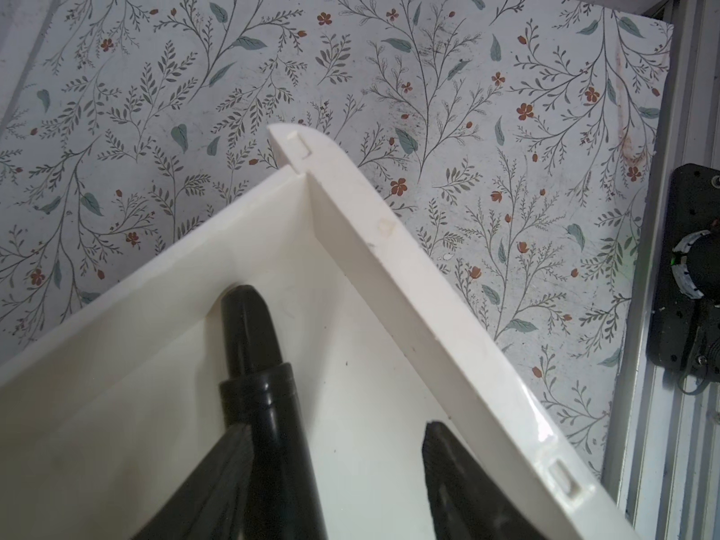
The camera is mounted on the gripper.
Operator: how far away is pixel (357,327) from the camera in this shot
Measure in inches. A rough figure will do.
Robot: 6 in.
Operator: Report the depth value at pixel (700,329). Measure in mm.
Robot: About 303 mm from the camera.
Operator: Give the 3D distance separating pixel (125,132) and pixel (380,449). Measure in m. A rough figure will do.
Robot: Straight line: 0.39 m.
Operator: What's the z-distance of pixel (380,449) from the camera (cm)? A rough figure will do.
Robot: I'd estimate 14 cm.
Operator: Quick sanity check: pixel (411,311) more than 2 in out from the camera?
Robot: Yes.
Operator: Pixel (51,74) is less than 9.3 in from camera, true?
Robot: No.
